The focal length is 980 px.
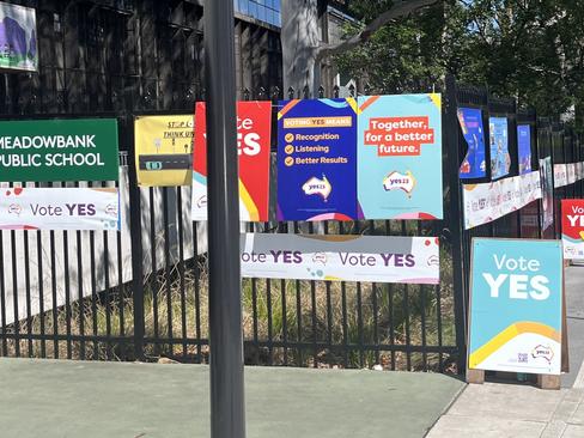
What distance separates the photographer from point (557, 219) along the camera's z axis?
1763 cm

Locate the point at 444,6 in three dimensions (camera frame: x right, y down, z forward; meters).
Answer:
(3.59, -5.00, 23.04)

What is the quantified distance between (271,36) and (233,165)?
38.6 metres

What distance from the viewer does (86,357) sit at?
9182 millimetres

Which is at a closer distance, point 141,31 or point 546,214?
point 546,214

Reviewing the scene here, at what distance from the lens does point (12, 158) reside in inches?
338

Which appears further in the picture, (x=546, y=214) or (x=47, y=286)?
(x=546, y=214)

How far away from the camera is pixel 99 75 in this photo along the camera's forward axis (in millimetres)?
29413

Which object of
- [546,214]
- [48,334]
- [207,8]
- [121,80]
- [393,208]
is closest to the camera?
[207,8]

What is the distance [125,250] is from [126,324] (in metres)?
3.20

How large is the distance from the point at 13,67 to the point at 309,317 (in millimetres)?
17243

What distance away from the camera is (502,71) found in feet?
78.1

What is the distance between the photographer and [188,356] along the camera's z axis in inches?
353

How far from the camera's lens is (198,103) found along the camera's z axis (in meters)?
8.07

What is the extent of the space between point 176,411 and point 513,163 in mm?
6916

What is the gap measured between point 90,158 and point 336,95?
7.21ft

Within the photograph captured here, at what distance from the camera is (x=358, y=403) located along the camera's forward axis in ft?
23.0

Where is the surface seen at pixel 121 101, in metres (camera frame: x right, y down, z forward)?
(-1.48, -1.02, 8.49)

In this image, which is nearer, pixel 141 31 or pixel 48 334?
pixel 48 334

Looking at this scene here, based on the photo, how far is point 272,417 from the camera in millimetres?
6754

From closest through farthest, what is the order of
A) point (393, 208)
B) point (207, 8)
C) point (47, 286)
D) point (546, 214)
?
point (207, 8) → point (393, 208) → point (47, 286) → point (546, 214)

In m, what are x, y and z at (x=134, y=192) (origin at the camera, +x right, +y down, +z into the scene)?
(-1.36, -0.23, 8.44)

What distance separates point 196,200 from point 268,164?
2.35 ft
